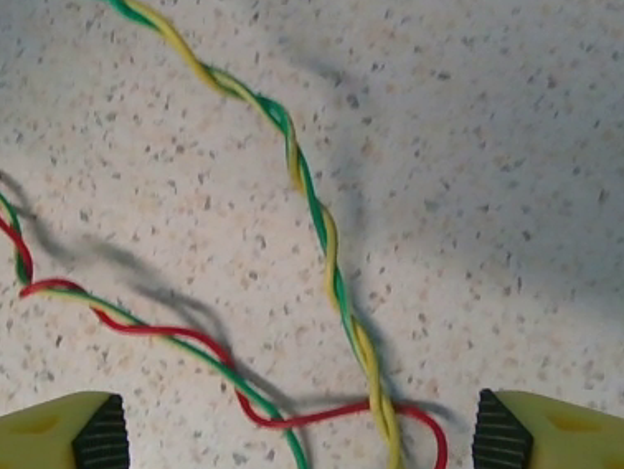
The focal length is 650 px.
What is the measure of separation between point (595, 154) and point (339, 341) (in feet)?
0.295

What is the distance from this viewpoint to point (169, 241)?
8.18 inches

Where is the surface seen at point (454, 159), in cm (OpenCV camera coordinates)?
(4.2, -2.2, 19.0)

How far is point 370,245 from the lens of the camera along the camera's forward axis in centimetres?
19.3

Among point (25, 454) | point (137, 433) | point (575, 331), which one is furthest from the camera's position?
point (137, 433)

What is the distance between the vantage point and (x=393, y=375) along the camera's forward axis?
18.9 centimetres

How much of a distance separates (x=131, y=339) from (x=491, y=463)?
0.467ft

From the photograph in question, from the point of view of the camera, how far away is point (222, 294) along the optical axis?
7.97 inches

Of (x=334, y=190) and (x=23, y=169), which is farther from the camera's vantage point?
(x=23, y=169)

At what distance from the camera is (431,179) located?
191 millimetres

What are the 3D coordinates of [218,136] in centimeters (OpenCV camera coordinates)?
(-3.0, -3.2, 20.7)

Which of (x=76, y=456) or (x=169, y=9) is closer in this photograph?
(x=76, y=456)

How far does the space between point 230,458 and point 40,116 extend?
132mm

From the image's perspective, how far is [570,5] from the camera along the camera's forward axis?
0.186 m

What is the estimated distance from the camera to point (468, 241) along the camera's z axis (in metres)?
0.187

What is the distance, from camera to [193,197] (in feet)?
0.679

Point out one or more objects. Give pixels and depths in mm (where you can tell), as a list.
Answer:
- tabletop (585, 194): 181 mm
- cables (329, 260)

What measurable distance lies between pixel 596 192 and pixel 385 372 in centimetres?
7.8
